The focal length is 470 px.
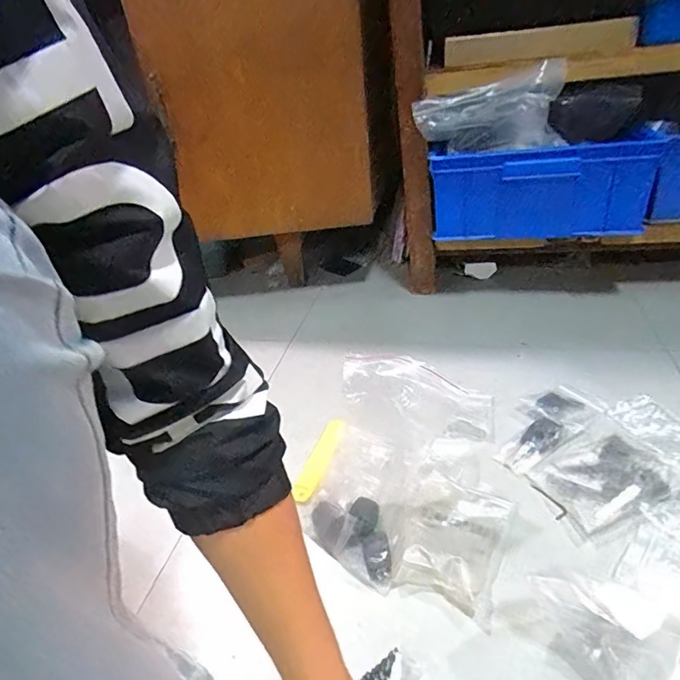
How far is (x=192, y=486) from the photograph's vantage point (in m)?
0.25

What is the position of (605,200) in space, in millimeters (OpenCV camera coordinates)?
(437, -231, 774)

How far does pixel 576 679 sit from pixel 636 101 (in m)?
0.80

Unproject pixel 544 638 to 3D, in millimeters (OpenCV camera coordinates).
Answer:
(173, 252, 396)

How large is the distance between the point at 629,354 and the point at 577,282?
1.041ft

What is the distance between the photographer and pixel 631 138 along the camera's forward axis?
706mm

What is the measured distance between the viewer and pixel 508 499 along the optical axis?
517 mm

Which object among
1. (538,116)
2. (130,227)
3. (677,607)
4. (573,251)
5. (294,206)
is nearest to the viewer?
(130,227)

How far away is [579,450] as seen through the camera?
21.61 inches

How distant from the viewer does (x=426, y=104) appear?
2.421 feet

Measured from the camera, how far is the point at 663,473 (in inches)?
19.75

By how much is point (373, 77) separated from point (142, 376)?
714 millimetres

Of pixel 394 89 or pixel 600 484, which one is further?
pixel 394 89

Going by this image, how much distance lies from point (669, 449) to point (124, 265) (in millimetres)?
602

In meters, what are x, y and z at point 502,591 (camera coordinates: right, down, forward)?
(0.152, 0.237, 0.441)

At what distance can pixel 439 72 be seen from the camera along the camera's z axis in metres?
0.78

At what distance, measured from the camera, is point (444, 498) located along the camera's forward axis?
1.707 ft

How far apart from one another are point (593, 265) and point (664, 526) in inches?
24.73

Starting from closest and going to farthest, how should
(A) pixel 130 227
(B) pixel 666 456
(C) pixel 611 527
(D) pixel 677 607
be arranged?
(A) pixel 130 227
(D) pixel 677 607
(C) pixel 611 527
(B) pixel 666 456

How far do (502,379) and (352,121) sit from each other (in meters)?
0.47

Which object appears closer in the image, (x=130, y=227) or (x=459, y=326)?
(x=130, y=227)

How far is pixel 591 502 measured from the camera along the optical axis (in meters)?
0.49

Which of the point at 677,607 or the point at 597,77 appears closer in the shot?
the point at 677,607
